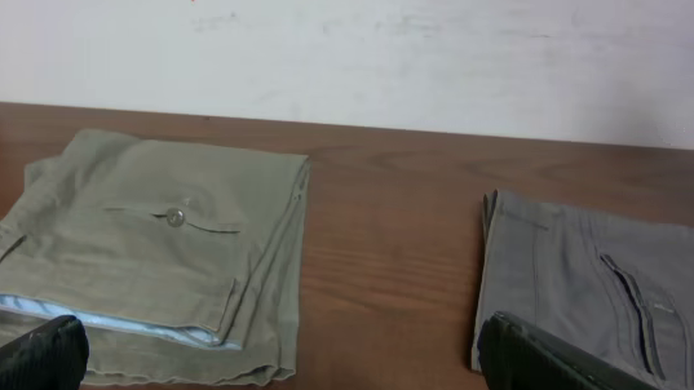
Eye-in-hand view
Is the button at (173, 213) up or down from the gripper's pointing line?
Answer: Move down.
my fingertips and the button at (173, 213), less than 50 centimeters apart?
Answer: yes
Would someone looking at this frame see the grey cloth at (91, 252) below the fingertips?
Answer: No.
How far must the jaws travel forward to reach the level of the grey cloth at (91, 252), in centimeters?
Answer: Roughly 19.9 centimeters ahead of the tips.
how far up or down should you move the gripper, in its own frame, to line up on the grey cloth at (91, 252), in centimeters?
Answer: It's 11.6 centimeters down in the gripper's frame.
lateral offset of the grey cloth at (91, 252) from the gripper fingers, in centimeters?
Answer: Probably 15.1 centimeters left.
